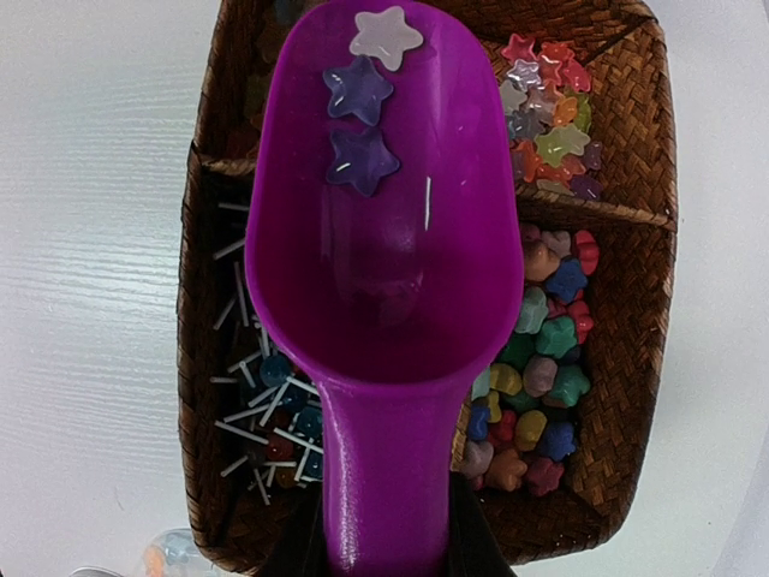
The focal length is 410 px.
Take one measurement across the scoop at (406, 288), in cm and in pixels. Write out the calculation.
True size ≈ 5.3 cm
Opposite edges: (250, 288), (522, 288)
Size in the image = 522 - 250 = 272 px
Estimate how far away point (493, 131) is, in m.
0.095
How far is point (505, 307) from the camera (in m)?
0.079
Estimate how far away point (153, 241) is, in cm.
19.5
